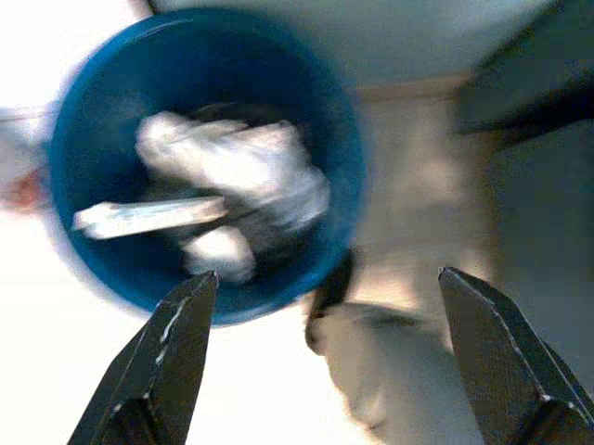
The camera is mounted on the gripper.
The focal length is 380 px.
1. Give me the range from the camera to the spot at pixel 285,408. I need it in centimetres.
62.8 centimetres.
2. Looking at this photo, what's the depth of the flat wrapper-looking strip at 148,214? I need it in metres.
0.414 metres.
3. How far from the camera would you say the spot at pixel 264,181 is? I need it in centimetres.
47.4 centimetres.
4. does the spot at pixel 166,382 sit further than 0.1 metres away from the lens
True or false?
False.
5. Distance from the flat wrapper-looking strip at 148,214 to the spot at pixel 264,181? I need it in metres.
0.140 metres.
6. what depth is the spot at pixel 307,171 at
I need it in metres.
0.528 metres.
